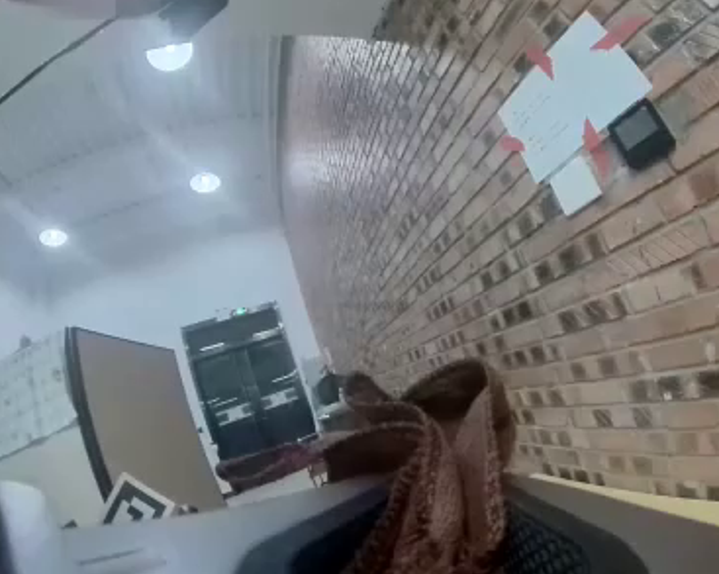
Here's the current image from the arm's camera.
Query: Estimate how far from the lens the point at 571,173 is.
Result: approximately 464 mm
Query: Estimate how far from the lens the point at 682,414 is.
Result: approximately 286 mm
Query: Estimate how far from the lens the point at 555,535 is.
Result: approximately 44 mm
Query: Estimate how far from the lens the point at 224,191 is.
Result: approximately 5991 mm
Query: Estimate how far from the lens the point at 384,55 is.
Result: approximately 1072 mm
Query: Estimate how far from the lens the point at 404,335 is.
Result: approximately 1498 mm
